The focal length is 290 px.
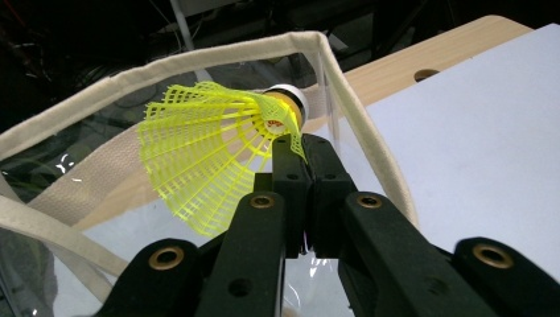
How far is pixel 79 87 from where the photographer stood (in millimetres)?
1525

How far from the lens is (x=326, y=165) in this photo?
93mm

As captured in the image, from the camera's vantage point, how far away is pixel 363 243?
0.211 feet

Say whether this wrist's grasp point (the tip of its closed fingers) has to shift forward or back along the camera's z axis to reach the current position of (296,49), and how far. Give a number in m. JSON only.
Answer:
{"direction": "forward", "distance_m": 0.031}

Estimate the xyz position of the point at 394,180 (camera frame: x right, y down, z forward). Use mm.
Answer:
(35, 7, 89)

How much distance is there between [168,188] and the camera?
159 mm

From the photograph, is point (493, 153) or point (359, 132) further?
point (493, 153)

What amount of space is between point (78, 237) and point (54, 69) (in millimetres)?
1772

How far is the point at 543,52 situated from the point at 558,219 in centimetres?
30.3

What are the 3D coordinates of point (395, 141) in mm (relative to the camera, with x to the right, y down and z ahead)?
(142, -20, 351)

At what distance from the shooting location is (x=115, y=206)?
0.331m

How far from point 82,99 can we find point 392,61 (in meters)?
0.466

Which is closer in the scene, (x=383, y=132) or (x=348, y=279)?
(x=348, y=279)

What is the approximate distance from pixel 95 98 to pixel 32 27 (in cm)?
172.8

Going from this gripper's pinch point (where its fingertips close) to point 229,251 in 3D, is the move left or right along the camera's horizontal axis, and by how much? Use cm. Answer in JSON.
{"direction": "left", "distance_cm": 2.0}

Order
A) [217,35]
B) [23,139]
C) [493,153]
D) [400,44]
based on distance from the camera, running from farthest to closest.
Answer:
[217,35] > [400,44] > [493,153] > [23,139]

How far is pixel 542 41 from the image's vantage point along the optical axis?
45.2 centimetres

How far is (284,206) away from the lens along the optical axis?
75mm

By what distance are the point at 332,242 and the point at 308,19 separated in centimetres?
106.2

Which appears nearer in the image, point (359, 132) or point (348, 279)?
point (348, 279)

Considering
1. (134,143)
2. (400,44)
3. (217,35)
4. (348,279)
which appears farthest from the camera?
(217,35)

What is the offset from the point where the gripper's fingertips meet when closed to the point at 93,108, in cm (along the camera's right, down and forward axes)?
(-10.9, -2.8, 4.0)

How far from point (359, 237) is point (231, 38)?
1.877 metres

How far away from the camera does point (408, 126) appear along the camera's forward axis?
0.365 metres

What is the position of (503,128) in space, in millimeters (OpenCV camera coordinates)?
(277, -37, 352)

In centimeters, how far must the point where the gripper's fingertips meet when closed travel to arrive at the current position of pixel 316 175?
2.5

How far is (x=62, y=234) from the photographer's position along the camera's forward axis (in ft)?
0.432
